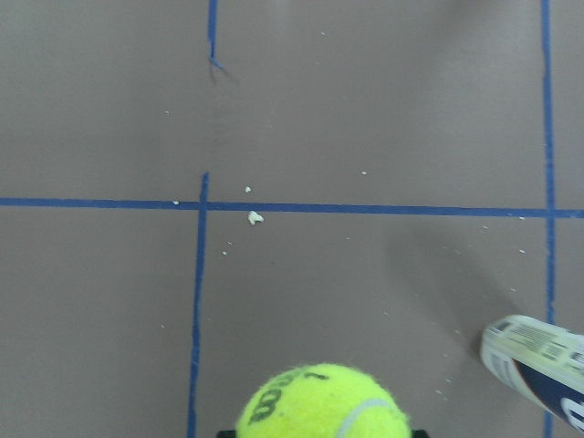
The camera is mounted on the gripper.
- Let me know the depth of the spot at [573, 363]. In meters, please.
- Estimated at 0.318 meters.
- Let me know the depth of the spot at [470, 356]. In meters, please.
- Estimated at 0.476 meters.
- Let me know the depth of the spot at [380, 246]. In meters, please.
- Estimated at 0.485 meters.
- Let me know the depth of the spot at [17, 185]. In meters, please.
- Estimated at 0.499 meters.
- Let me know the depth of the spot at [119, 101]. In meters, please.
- Estimated at 0.501 meters.
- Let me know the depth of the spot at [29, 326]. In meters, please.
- Estimated at 0.488 meters.
